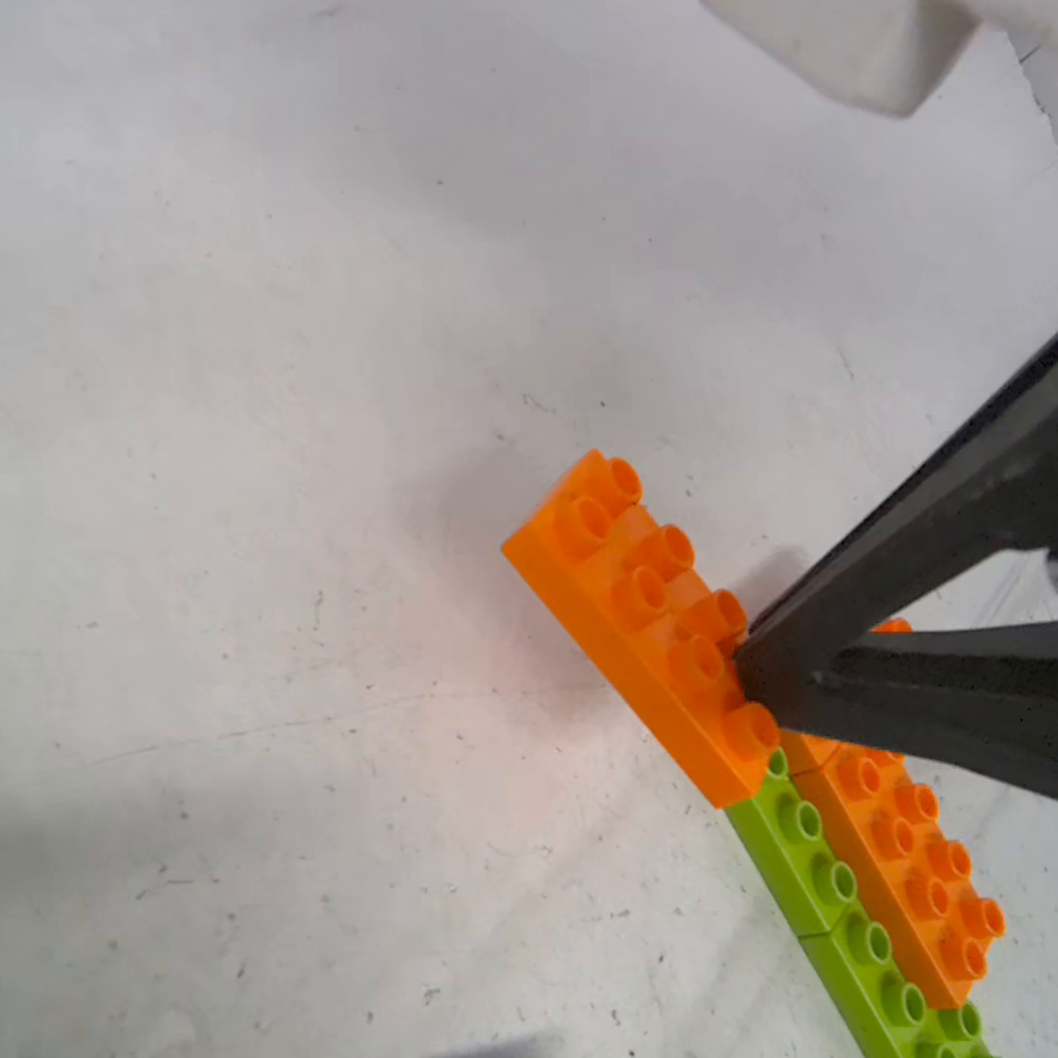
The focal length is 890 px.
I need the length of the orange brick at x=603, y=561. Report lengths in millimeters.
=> About 60mm.
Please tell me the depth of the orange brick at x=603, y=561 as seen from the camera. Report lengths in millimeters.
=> About 166mm.
